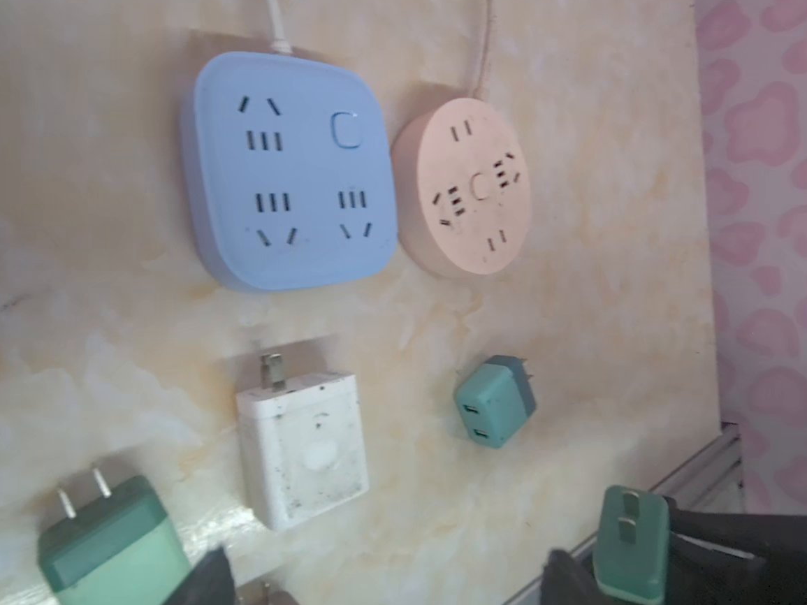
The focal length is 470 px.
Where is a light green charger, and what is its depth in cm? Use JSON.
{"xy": [114, 564], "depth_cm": 17.3}
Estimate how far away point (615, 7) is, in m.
0.447
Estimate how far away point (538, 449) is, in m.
0.366
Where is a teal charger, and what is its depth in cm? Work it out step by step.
Location: (496, 402)
Edge pixels: (467, 430), (525, 371)
Span in the image = √((525 - 467)² + (430 - 371)²) = 83 px
True span ≈ 5.4 cm
Depth = focal length × true span / span in the image = 470 × 5.4 / 83 = 30.6 cm
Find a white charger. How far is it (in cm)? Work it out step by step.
Location: (300, 425)
Edge pixels: (241, 446), (362, 431)
Span in the image = √((362 - 241)² + (446 - 431)²) = 122 px
True span ≈ 5.6 cm
Depth = focal length × true span / span in the image = 470 × 5.6 / 122 = 21.6 cm
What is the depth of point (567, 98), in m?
0.397
